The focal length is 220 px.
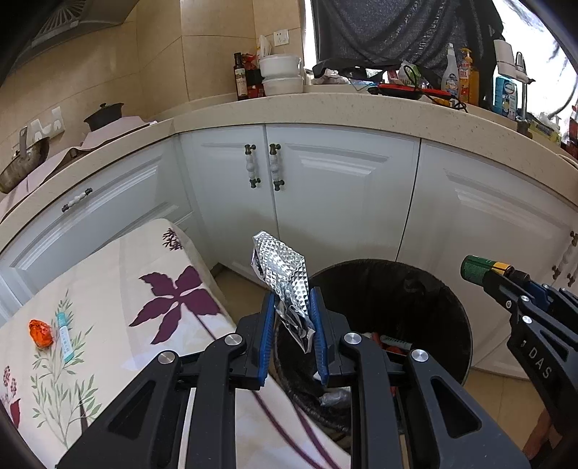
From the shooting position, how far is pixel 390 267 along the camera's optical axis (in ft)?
1.106

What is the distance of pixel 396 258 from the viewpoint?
0.472 meters

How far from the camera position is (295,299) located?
110mm

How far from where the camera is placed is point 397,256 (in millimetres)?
470

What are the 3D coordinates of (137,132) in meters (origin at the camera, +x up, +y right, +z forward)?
(0.340, -0.480, 0.498)

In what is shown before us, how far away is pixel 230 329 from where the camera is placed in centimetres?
19.1

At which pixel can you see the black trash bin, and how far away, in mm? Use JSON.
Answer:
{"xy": [466, 325], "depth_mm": 221}

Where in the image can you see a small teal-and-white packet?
[65,337]

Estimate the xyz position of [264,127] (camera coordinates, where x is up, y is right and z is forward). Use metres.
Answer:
(0.265, -0.063, 0.462)

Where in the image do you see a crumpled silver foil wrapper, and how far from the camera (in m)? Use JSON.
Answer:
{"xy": [280, 269], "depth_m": 0.124}

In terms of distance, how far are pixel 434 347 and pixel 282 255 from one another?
315mm

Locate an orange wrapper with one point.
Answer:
(41, 334)

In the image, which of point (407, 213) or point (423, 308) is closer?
point (423, 308)

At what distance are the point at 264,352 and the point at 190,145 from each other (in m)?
0.758

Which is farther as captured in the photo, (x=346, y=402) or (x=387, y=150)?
(x=387, y=150)

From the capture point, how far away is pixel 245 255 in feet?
2.756

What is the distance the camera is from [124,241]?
32.7 cm

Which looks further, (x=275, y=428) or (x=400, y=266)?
(x=400, y=266)

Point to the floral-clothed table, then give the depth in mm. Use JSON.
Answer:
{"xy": [108, 289], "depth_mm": 234}

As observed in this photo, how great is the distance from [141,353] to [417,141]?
48.7 centimetres

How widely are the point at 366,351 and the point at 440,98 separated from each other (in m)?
0.664

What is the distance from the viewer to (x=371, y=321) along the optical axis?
379mm
